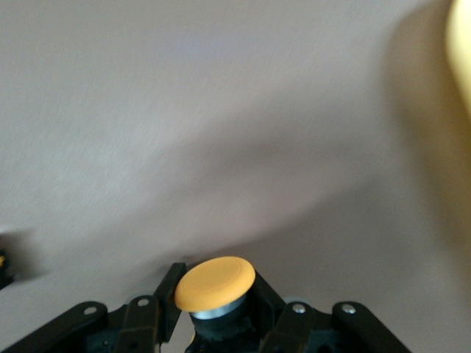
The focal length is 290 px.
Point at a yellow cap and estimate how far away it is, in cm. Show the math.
Location: (215, 283)
Endpoints: (174, 298), (254, 269)
Apparent size = √((254 - 174)² + (298 - 269)²) = 85 px
Physical size ≈ 3.9 cm
Depth = focal length × physical size / apparent size = 290 × 3.9 / 85 = 13.3 cm
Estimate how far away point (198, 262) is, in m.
0.168
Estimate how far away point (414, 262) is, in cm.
17.2
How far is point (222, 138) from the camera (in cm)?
16.1
